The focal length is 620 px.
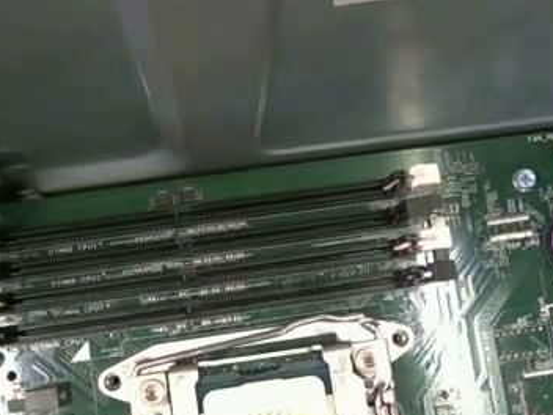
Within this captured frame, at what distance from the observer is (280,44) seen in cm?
13.2

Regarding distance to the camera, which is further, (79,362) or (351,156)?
(351,156)

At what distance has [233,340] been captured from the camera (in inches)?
7.75

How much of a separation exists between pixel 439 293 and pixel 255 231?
65mm

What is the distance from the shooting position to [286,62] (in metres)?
0.141

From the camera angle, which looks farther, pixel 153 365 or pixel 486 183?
pixel 486 183

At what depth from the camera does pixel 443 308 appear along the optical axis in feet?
0.680

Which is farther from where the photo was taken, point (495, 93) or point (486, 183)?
point (486, 183)

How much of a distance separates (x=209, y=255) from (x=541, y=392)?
11.9 centimetres

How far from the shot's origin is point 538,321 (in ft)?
0.686

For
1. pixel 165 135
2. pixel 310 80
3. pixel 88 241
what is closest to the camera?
pixel 310 80

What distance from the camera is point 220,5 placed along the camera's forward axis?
113 millimetres

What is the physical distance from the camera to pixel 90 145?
0.177 metres

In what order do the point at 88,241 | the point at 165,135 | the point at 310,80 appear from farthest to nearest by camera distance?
the point at 88,241 > the point at 165,135 > the point at 310,80

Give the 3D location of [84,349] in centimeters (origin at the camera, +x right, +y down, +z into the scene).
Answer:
(-6.2, 4.6, 19.5)

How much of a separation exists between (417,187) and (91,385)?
12.1 centimetres

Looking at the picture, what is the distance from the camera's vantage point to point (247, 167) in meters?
0.213

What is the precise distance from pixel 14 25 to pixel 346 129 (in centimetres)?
11.1

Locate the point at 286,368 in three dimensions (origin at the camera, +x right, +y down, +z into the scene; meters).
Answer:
(0.003, 0.051, 0.195)

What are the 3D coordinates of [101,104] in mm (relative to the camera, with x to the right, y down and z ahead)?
(-42, -25, 151)

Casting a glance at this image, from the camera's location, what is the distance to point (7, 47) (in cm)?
11.7

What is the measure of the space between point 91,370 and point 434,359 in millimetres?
112

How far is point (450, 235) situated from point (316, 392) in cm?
7.0
